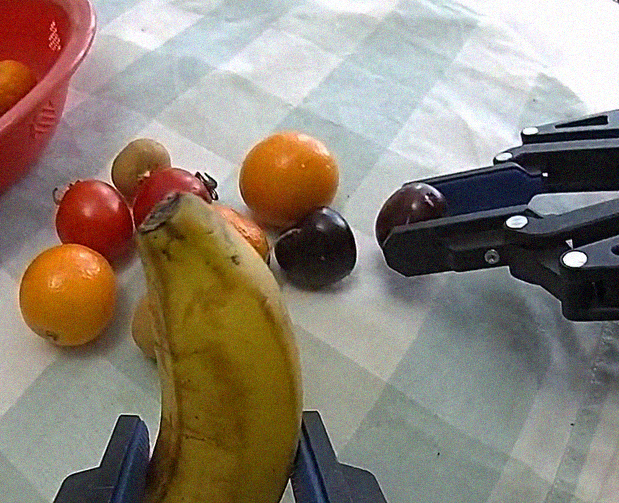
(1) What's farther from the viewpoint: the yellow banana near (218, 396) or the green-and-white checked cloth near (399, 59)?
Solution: green-and-white checked cloth
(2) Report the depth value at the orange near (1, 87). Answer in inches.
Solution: 9.1
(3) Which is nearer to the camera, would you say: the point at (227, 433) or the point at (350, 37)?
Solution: point at (227, 433)
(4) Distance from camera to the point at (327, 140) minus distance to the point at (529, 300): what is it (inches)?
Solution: 1.9
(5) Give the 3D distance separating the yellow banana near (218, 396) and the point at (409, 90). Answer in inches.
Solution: 9.1
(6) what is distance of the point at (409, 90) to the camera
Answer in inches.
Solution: 10.9
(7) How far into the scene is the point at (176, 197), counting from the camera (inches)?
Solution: 3.6
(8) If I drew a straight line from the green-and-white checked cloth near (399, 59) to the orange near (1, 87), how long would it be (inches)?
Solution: 9.1
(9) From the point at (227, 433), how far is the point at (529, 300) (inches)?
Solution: 6.0
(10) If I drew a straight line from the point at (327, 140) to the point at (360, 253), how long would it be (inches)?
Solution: 2.7
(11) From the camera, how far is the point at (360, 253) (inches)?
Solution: 8.3
